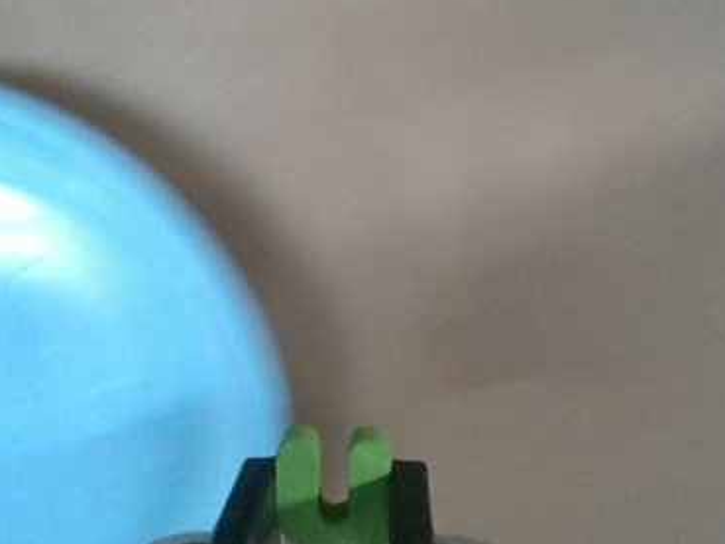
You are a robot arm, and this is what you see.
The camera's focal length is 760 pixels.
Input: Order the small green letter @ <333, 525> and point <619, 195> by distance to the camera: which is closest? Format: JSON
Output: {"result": "small green letter @ <333, 525>"}
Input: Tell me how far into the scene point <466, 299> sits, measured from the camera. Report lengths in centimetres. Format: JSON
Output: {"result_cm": 21.8}
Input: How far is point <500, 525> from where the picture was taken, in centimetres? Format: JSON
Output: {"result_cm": 23.7}
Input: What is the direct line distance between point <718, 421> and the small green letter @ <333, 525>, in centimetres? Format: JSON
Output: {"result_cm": 13.4}
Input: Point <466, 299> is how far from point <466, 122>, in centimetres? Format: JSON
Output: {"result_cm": 5.0}
